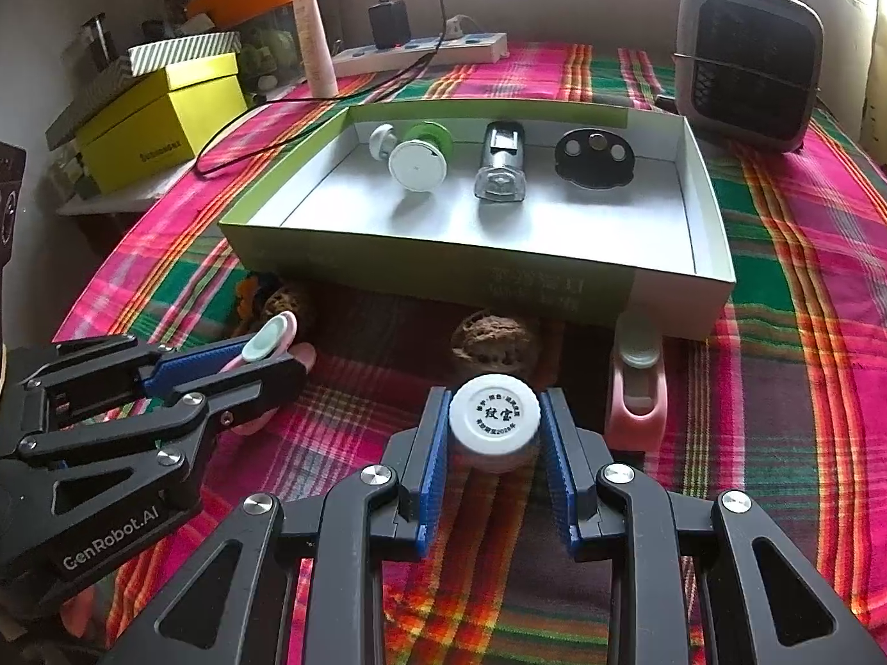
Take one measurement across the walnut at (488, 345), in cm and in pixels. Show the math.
True span ≈ 3.0 cm
Edges: (451, 348), (540, 343)
Span in the image = √((540 − 451)² + (348 − 343)²) = 89 px
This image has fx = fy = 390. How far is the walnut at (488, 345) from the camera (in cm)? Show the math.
Distance from the camera = focal length × true span ÷ span in the image = 390 × 3.0 ÷ 89 = 13.1 cm
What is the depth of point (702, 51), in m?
0.214
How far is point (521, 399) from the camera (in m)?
0.112
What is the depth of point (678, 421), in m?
0.126
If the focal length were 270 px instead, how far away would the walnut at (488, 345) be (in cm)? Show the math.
Distance from the camera = focal length × true span ÷ span in the image = 270 × 3.0 ÷ 89 = 9.1 cm
